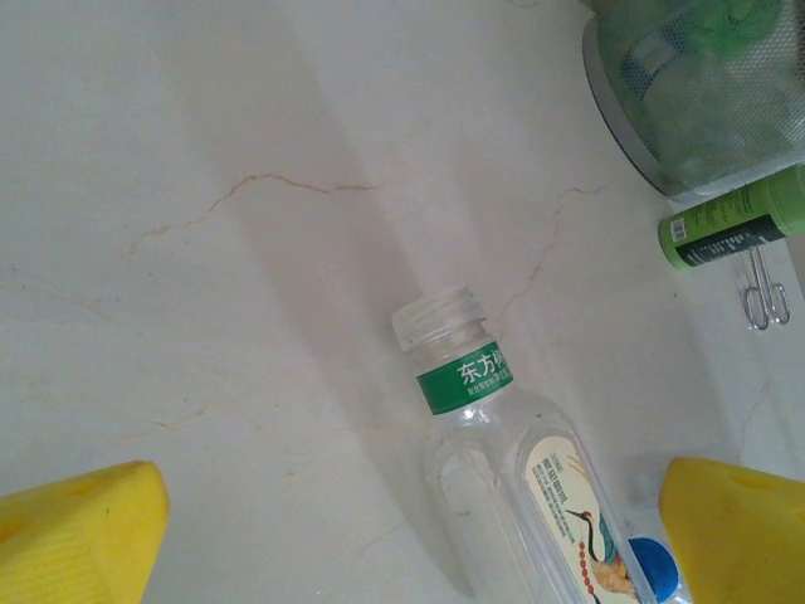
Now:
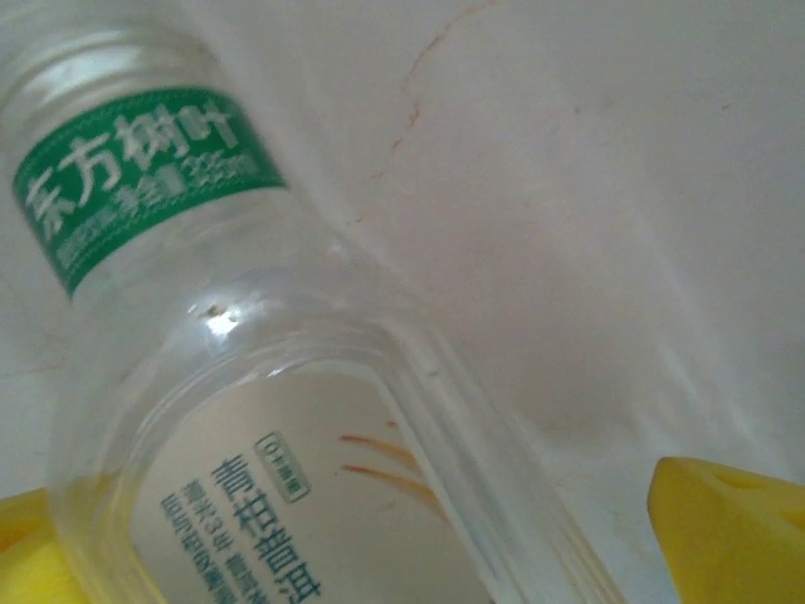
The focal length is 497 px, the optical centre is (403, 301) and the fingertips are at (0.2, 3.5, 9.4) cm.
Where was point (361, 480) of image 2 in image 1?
[572, 468]
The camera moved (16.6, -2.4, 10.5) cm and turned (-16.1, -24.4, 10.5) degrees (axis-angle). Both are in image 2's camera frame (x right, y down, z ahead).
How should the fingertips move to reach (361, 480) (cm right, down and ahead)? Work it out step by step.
Same point in image 1: (572, 468)
Lens distortion: small
With the camera's turn undone = (572, 468) rotated by (16.1, 24.4, -10.5) degrees = (875, 284)
Disparity in x = 875 − 361 = 514 px
Pixels from centre = 875 − 403 = 472 px
Depth = (focal length × move right − pixels from centre × move ahead) ÷ disparity = (497 × 16.6 − 472 × 10.5) ÷ 514 = (8250.2 − 4956) ÷ 514 = 3294.2 ÷ 514 = 6.4 cm
Right of the camera = (x − centre x) × depth ÷ focal length = (361 − 403) × 6.4 ÷ 497 = -0.5 cm
Down from the camera = (y − centre y) × depth ÷ focal length = (480 − 301) × 6.4 ÷ 497 = 2.3 cm
Offset = (right, down, depth) − fingertips = (-0.5, 2.3, 6.4) − (0.2, 3.5, 9.4) = (-0.7, -1.2, -3.0) cm
Would the fingertips close on that exact spot? no
